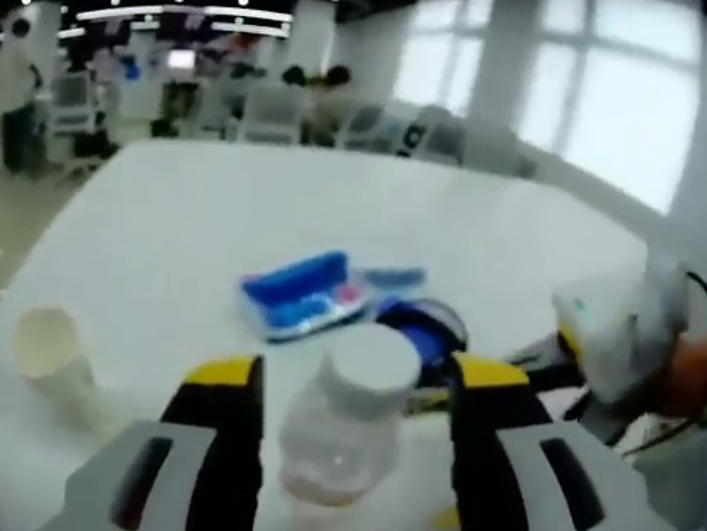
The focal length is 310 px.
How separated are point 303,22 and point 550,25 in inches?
169.60

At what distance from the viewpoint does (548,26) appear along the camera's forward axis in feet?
5.793

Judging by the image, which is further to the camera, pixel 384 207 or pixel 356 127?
pixel 356 127

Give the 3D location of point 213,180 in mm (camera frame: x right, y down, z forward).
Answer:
(-314, -184, 625)

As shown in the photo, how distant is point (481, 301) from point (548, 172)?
7.952ft

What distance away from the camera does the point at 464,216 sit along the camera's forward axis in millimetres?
759

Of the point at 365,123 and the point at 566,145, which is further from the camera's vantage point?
the point at 365,123

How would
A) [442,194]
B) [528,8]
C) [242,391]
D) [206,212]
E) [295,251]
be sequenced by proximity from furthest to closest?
[528,8]
[442,194]
[206,212]
[295,251]
[242,391]

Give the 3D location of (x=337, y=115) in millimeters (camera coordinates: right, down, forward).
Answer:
(-136, -1236, 2369)

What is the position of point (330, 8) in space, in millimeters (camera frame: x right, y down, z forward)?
(-442, -4653, 4220)

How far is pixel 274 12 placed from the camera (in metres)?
4.169

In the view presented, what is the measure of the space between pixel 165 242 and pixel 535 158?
2821mm

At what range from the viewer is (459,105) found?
9.974 feet

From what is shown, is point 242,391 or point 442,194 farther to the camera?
point 442,194

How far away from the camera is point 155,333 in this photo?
0.878 feet

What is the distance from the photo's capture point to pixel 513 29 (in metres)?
2.121

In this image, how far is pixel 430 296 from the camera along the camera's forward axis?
0.418 m

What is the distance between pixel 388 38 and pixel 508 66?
262.4cm

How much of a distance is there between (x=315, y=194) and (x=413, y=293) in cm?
35.8

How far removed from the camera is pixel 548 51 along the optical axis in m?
1.865

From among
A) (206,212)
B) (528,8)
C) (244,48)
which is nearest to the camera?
(206,212)

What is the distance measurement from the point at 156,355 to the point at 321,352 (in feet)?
0.551

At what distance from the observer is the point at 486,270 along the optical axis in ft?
1.757
